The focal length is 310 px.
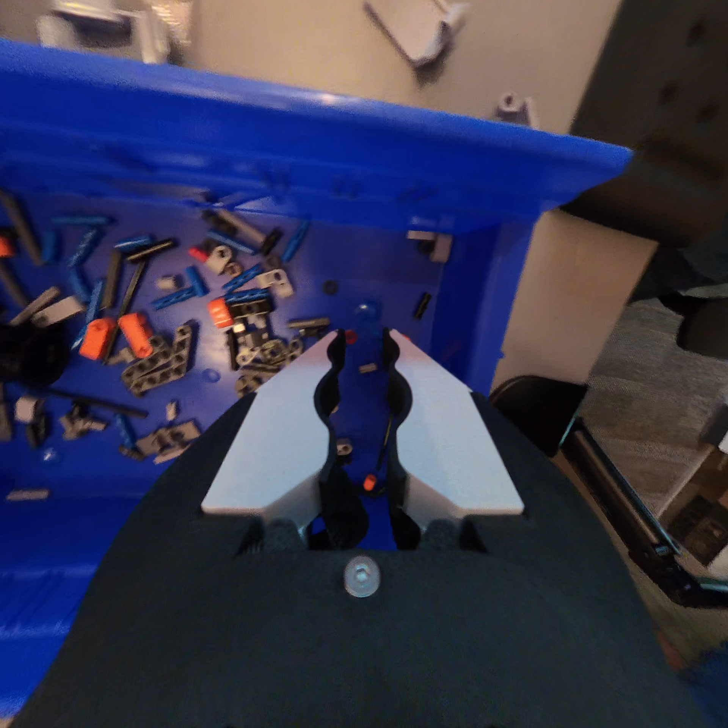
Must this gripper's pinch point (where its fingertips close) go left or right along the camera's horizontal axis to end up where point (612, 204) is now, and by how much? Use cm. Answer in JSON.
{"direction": "right", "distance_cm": 12.8}

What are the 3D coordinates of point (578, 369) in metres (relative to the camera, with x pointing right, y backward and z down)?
(0.147, -0.209, 0.004)

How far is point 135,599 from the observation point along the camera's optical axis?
50mm

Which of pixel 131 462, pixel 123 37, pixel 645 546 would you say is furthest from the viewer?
pixel 645 546

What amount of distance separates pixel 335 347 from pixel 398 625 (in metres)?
0.089

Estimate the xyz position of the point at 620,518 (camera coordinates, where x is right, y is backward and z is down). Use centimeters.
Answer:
(20.1, -23.9, 12.1)

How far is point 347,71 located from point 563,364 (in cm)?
20.8

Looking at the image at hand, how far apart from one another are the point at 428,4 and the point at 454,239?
0.096 m

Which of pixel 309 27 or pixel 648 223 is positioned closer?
pixel 309 27

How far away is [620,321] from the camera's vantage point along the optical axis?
1069 mm

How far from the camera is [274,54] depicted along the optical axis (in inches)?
5.39

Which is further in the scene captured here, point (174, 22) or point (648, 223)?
point (648, 223)

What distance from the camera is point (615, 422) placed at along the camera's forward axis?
1.235m

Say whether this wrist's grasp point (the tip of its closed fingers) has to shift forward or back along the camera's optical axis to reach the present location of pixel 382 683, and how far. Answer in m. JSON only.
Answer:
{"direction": "back", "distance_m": 0.113}

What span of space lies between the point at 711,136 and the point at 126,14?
0.263 meters

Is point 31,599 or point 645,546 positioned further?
point 645,546

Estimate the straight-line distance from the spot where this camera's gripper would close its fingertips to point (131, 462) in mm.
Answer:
178

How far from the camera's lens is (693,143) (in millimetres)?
147

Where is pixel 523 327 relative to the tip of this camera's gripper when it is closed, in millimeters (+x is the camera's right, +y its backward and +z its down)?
(101, -43, -8)

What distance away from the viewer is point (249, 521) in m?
0.061

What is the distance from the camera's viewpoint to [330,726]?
1.43 inches

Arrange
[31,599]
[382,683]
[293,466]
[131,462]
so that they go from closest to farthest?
[382,683]
[293,466]
[31,599]
[131,462]

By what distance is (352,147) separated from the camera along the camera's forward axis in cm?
7.6

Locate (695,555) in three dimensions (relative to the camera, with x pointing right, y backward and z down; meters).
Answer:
(1.458, -1.341, 0.840)

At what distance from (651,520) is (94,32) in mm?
428

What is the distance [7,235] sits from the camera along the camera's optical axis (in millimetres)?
146

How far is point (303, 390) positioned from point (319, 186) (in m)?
0.072
